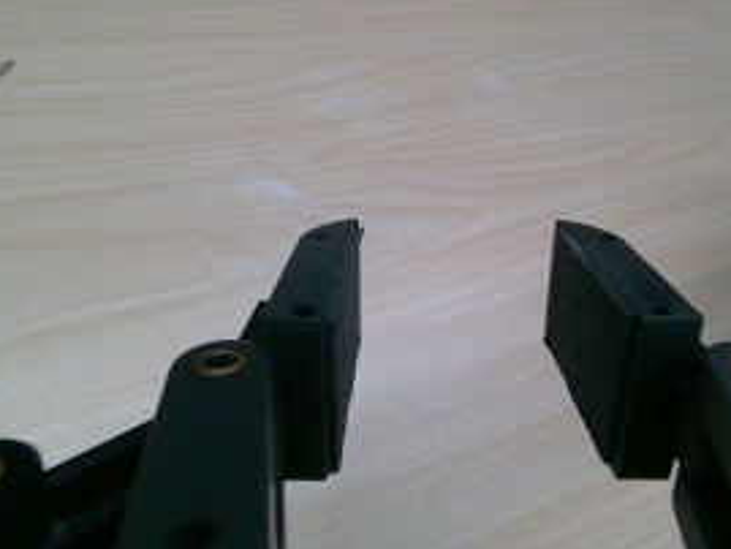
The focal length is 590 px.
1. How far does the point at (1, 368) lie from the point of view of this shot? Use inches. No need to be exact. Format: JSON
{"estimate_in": 8}
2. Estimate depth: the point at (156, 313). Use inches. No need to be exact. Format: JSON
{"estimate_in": 9}
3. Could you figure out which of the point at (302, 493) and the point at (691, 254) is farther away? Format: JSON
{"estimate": "point at (691, 254)"}
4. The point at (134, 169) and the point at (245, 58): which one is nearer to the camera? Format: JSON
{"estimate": "point at (134, 169)"}
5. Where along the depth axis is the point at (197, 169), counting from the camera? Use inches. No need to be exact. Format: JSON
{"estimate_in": 10}
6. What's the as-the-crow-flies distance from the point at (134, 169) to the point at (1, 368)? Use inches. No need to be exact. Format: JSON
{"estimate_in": 4}
